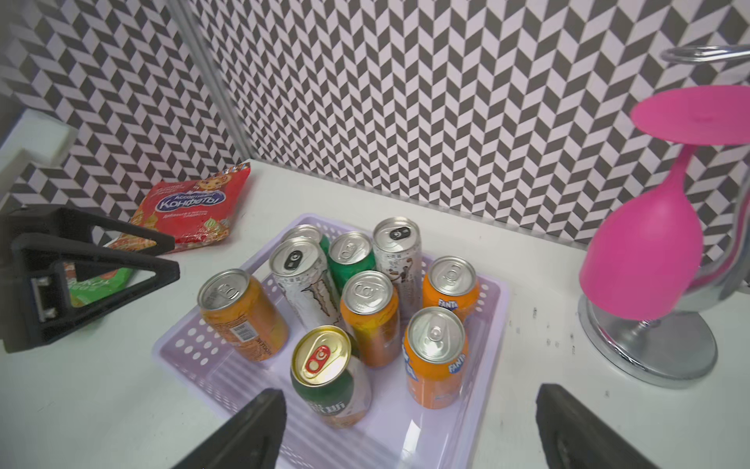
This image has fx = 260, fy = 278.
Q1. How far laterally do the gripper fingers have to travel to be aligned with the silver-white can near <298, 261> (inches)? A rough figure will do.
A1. Left: 4in.

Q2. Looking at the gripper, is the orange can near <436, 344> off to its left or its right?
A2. Right.

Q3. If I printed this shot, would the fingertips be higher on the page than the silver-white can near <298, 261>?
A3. No.

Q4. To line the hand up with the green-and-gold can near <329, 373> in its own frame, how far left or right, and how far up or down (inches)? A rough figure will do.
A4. Left: 2in, down: 4in.

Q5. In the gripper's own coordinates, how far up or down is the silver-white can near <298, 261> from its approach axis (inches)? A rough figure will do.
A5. Down: 2in.

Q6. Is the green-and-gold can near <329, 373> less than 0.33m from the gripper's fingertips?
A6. Yes.

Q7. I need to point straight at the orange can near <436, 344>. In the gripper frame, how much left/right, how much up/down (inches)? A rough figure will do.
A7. Right: 1in, down: 4in.

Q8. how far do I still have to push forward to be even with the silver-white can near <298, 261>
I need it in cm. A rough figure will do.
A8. 18cm.

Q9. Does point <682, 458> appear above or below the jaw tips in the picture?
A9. Below.

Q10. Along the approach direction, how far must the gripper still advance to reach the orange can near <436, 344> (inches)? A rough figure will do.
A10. 5in.

